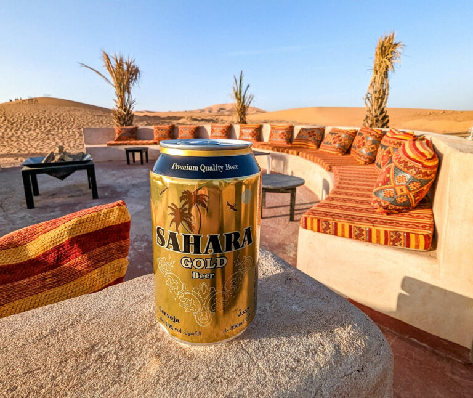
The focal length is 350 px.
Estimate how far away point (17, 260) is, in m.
0.252
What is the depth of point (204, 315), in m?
0.206
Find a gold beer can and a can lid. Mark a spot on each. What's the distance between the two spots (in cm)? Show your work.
Gold beer can: at (205, 238), depth ≈ 19.8 cm
Can lid: at (205, 144), depth ≈ 20.7 cm
Offset in the image plane ≈ 5.4 cm
Depth offset = 20.7 - 19.8 = 0.9 cm
Total distance = √(offset in the image plane² + depth offset²) = √(5.4² + 0.9²) = 5.5 cm
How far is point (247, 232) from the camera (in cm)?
20.6
